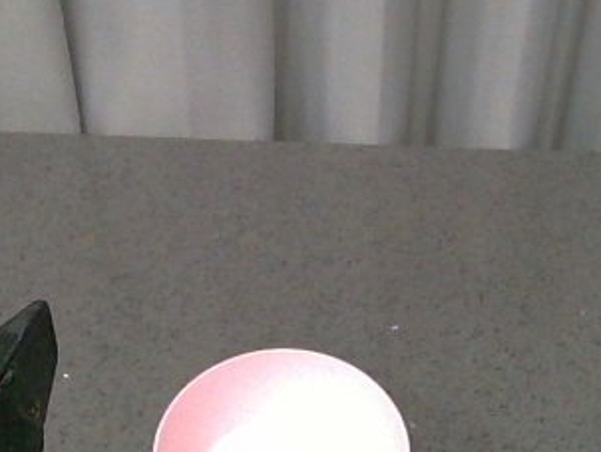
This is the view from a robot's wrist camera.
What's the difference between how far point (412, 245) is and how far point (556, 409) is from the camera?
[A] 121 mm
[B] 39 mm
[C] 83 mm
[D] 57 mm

[A] 121 mm

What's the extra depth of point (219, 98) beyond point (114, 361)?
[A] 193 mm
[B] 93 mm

[A] 193 mm

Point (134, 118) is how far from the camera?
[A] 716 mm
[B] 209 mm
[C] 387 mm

[A] 716 mm

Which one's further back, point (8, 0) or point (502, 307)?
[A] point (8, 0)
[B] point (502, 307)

[A] point (8, 0)

